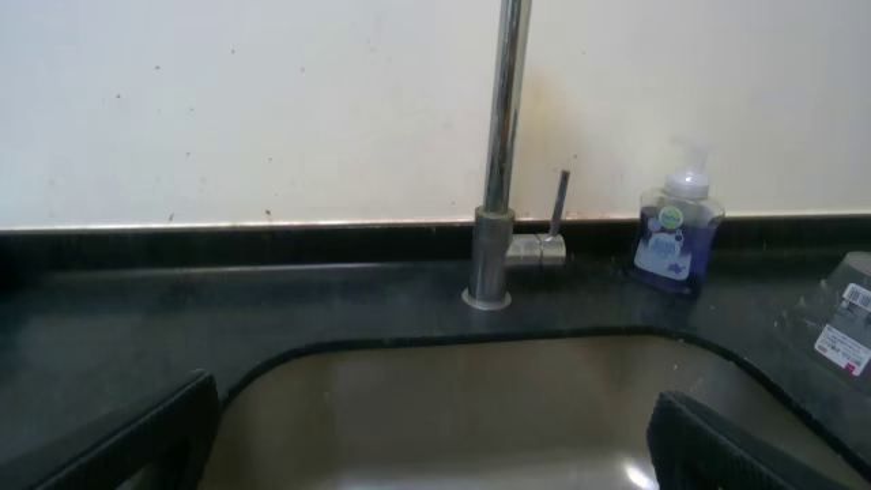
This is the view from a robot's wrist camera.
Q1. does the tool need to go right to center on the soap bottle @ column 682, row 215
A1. yep

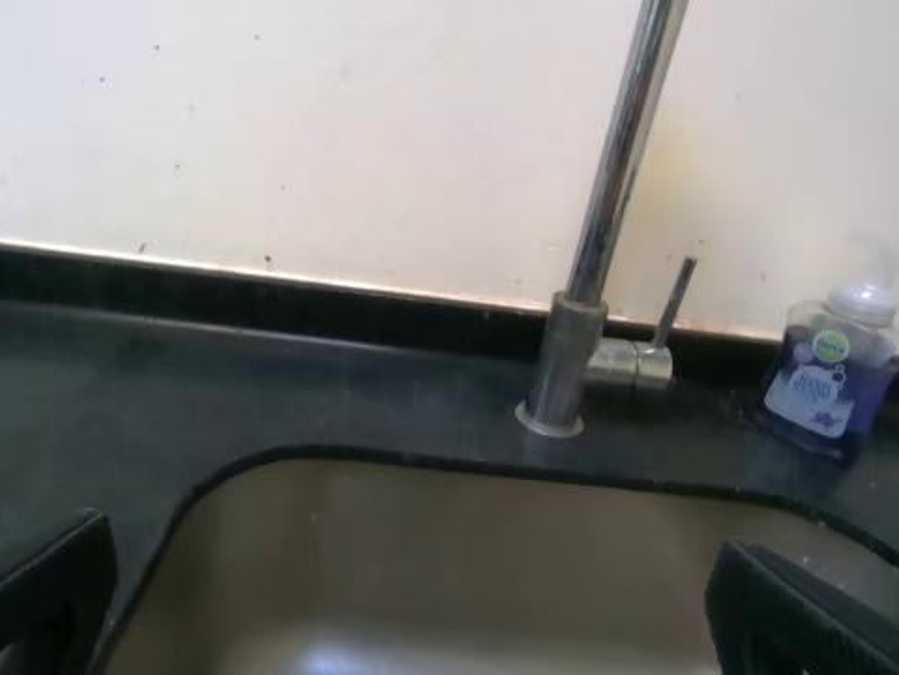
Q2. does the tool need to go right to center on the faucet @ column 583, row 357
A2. yep

